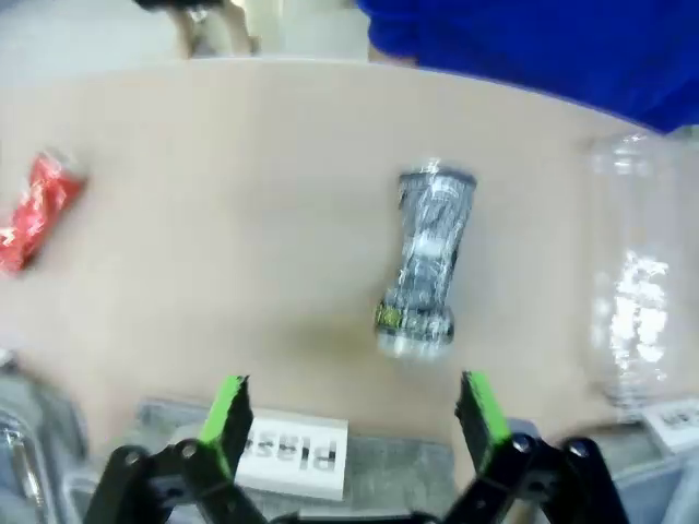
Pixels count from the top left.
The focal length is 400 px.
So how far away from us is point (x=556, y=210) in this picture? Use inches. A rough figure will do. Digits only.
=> 12
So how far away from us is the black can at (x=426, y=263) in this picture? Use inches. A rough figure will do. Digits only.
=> 10
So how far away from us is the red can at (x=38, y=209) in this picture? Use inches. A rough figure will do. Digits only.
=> 10
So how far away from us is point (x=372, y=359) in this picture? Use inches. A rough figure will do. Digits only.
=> 12
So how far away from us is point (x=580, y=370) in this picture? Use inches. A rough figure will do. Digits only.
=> 12
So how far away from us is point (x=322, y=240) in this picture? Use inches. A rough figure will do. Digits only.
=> 12
